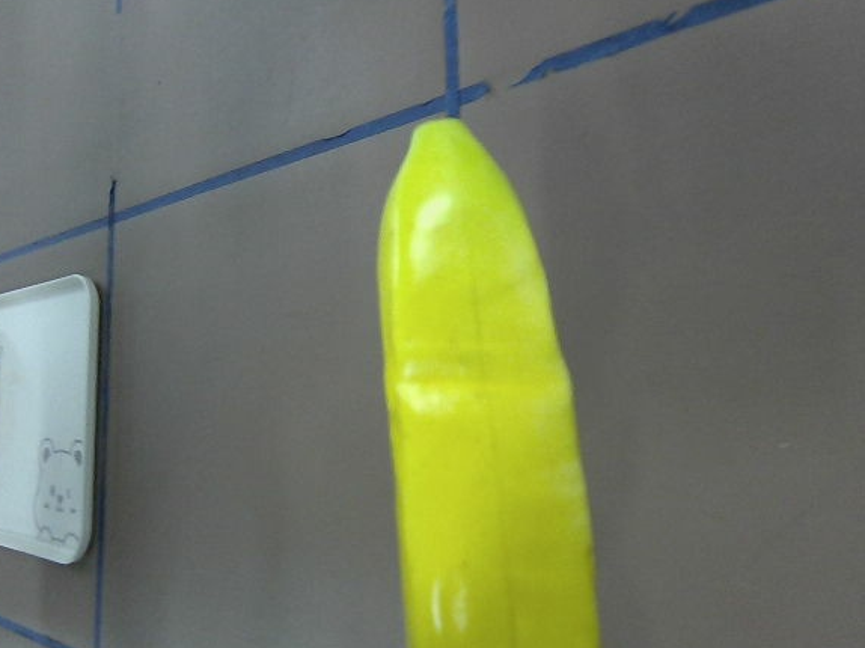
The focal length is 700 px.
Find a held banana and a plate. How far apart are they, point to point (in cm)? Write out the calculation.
Held banana: at (482, 448), depth: about 12.1 cm
Plate: at (38, 416), depth: about 71.2 cm
Offset across the image: about 42.2 cm
Depth offset = 71.2 - 12.1 = 59.1 cm
Distance = sqrt(offset across the image^2 + depth offset^2) = sqrt(42.2^2 + 59.1^2) = 72.6 cm
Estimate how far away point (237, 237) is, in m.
0.529
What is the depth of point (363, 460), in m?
0.432
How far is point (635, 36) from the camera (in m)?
0.342
